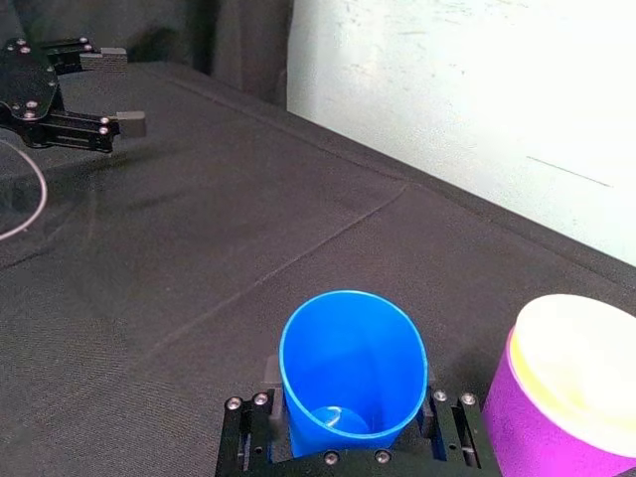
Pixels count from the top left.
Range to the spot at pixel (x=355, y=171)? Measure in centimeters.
around 43.9 cm
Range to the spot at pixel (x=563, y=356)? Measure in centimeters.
around 14.9 cm
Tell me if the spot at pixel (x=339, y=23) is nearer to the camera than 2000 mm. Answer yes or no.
yes
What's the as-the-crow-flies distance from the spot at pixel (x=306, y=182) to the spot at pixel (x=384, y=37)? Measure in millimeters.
around 442 mm
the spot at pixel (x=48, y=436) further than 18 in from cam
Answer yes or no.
no
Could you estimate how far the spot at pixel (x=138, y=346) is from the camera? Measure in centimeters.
around 24.6 cm
